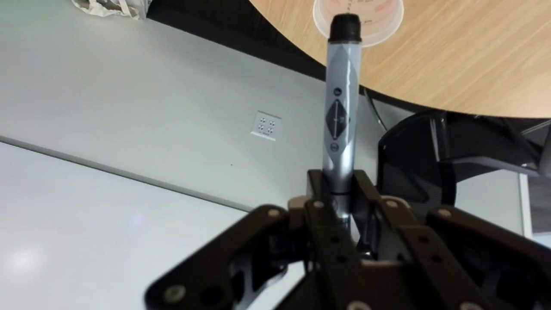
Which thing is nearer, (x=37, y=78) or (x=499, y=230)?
(x=499, y=230)

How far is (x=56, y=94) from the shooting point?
1218 millimetres

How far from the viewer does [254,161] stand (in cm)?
134.8

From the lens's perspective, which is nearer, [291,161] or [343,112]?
[343,112]

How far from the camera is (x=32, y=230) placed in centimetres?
108.4

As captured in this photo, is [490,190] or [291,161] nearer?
[291,161]

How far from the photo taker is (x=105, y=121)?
4.072ft

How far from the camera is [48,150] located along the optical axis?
1.177 meters

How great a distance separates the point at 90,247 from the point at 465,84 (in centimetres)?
121.7

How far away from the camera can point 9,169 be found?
3.684 feet

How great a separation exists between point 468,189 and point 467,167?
0.375m

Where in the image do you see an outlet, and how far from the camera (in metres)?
[266,126], 1.392 metres

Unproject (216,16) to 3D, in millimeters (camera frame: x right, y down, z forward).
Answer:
(-280, -640, 1442)

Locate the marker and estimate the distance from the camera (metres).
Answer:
[342,103], 0.146 metres

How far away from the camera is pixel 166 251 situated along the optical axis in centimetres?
116.9

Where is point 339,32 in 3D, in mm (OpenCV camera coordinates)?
(27, -55, 140)

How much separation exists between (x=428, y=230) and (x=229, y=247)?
64 millimetres

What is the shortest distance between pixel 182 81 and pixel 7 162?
689mm

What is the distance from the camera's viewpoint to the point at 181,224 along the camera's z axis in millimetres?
1209
